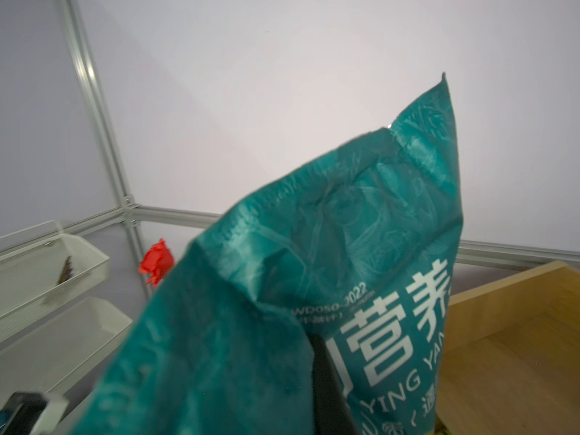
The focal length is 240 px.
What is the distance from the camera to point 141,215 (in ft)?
2.342

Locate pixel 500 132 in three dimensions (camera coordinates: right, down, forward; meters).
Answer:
(0.318, -0.120, 0.354)

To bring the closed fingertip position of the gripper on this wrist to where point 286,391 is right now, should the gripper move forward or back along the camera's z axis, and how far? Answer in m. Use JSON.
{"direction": "back", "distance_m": 0.029}

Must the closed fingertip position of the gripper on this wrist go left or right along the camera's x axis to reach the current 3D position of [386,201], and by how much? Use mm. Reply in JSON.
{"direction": "right", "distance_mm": 35}

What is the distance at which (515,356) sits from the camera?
1.005ft

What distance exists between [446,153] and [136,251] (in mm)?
888

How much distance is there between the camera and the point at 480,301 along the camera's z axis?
30.1 centimetres

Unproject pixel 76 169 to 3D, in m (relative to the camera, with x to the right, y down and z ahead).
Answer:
(-0.540, -0.113, 0.633)

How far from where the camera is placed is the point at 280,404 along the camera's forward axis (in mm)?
63

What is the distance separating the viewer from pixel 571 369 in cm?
28.6

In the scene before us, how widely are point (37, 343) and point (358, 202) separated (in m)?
0.801

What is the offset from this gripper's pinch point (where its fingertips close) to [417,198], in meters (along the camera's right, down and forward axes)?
(0.050, -0.057, 0.005)

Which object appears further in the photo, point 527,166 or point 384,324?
point 527,166

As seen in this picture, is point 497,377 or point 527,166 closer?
point 497,377

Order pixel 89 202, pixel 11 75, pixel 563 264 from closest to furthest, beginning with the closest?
pixel 563 264, pixel 11 75, pixel 89 202

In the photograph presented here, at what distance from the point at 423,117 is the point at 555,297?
1.392ft

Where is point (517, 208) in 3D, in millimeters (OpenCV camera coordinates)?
(369, -14, 382)

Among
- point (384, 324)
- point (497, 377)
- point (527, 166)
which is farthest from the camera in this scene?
point (527, 166)

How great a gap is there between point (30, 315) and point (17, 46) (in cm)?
51.2

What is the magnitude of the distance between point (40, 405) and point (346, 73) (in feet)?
1.886

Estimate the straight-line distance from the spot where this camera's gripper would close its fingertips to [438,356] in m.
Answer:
0.060

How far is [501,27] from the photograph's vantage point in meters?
0.314

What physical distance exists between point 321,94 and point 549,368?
18.97 inches

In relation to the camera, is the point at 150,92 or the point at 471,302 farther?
the point at 150,92

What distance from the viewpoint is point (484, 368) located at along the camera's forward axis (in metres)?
0.296

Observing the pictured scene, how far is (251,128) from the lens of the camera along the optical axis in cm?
51.1

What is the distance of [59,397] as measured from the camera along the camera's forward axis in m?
0.298
